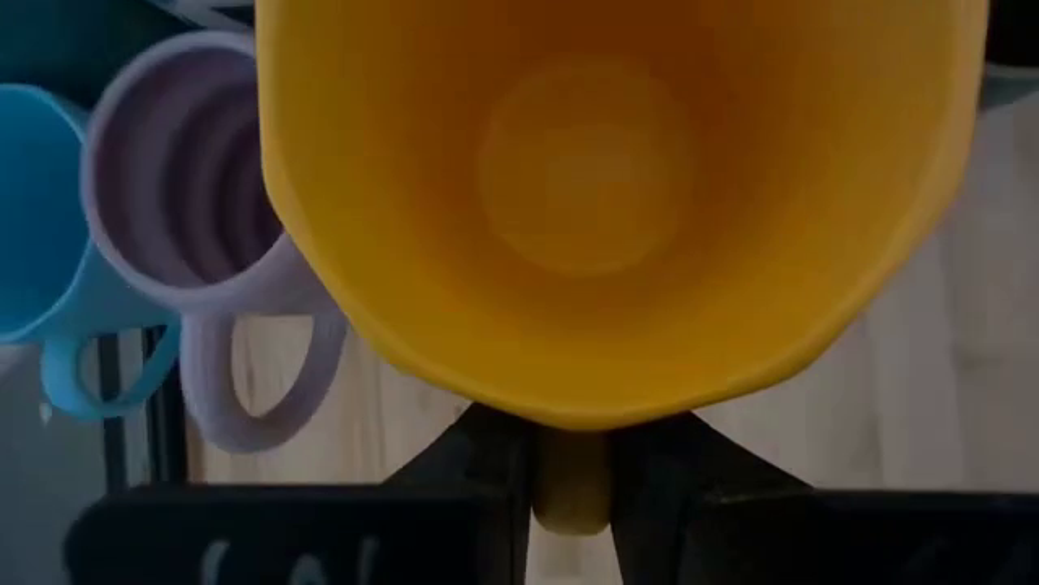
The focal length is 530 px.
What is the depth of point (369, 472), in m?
0.401
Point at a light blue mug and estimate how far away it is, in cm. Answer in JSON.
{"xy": [70, 307], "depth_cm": 17.7}
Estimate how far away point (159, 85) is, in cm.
16.3
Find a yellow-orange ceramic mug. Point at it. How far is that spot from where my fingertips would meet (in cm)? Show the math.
Where the fingertips would meet: pixel (572, 389), depth ≈ 11.0 cm
Yellow-orange ceramic mug: pixel (607, 189), depth ≈ 13.2 cm
Forward = object depth − fingertip depth = 13.2 − 11.0 = 2.2 cm
Right of the fingertips ≈ 1.1 cm
Down from the fingertips ≈ -4.6 cm
Total distance = √(forward² + right² + down²) = √(2.2² + 1.1² + (-4.6)²) = 5.2 cm
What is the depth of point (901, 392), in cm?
33.4
